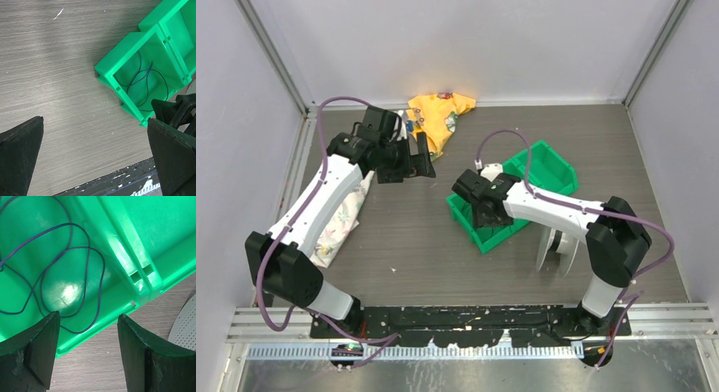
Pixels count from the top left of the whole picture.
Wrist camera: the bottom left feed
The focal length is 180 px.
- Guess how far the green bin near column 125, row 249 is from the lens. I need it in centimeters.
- It's roughly 12.0 cm from the lens.
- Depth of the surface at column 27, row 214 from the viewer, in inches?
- Looks like 6.6 in.
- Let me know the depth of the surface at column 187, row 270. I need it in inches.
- Maybe 6.7 in.
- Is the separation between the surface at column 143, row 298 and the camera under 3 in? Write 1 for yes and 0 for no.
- 0
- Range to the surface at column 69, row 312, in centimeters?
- I'd estimate 21.2 cm.
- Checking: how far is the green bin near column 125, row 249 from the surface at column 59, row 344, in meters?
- Approximately 0.120 m.
